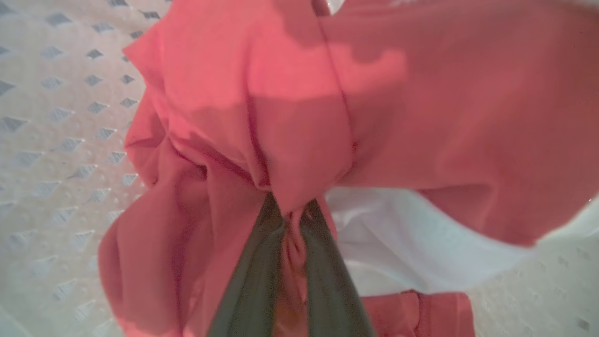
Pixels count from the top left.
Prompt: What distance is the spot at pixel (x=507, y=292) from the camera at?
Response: 16.7 centimeters.

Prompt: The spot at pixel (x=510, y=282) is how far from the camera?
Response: 16.4 centimeters.

